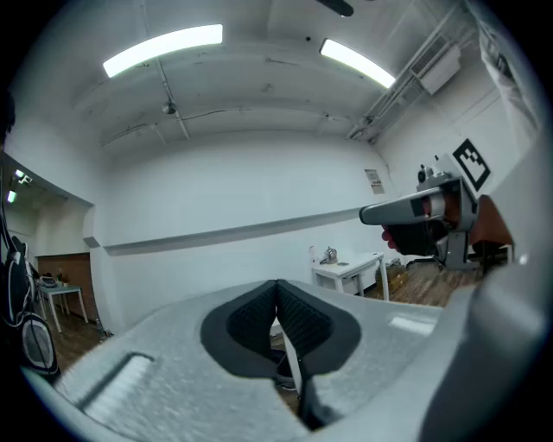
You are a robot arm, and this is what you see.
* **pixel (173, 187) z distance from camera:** 156 cm
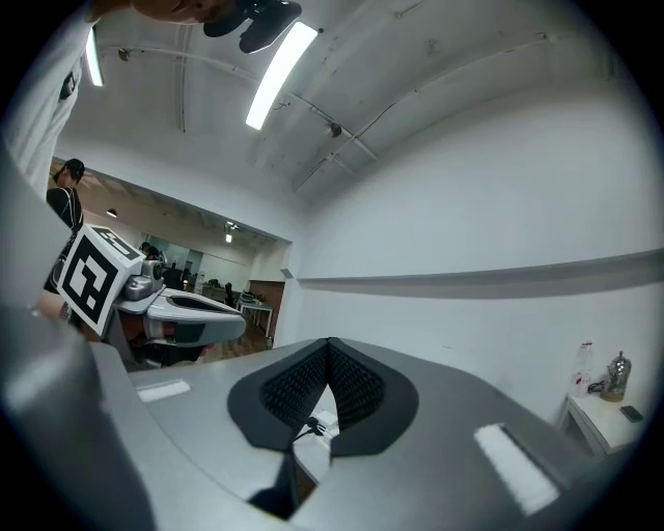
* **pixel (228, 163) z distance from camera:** 231 cm
